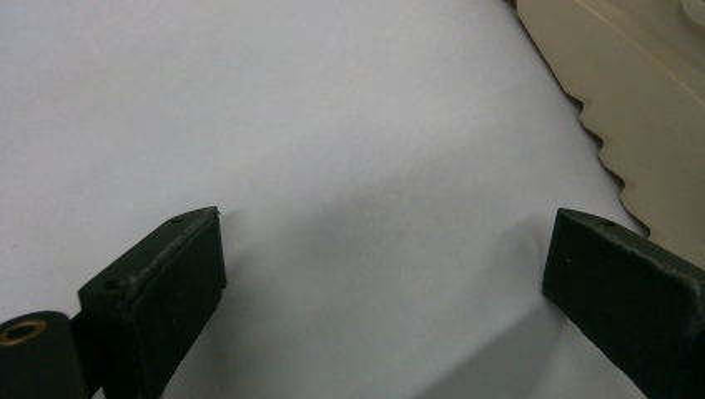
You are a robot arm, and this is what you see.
Point (519,100) sits 0.13 m from the camera.
Point (236,374) sits 0.09 m from the camera.
Point (200,190) sits 0.12 m from the camera.
Point (453,331) sits 0.10 m from the camera.
Point (429,283) sits 0.10 m from the camera.
Point (378,311) sits 0.10 m from the camera.
Judging by eye, point (112,54) is 0.14 m from the camera.
A string stretched from point (429,283) to point (200,190) would measure 0.08 m.
